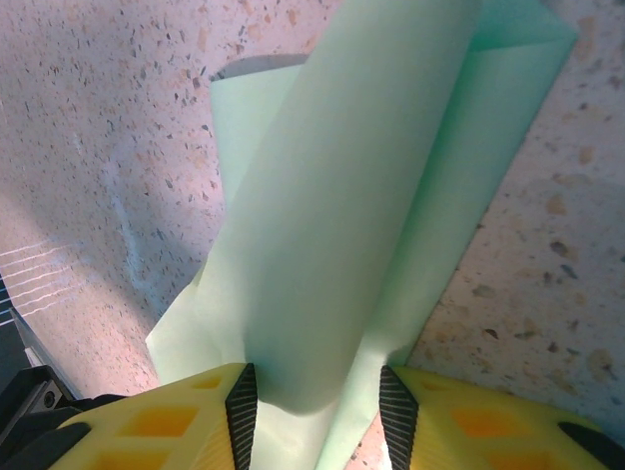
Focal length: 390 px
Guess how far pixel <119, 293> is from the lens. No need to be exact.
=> About 21 centimeters from the camera.
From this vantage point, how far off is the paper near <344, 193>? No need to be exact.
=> Looks like 7 centimeters.
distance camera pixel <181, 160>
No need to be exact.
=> Maybe 12 centimeters.
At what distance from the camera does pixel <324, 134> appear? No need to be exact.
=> 7 centimeters, roughly.
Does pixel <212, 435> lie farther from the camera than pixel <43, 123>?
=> no
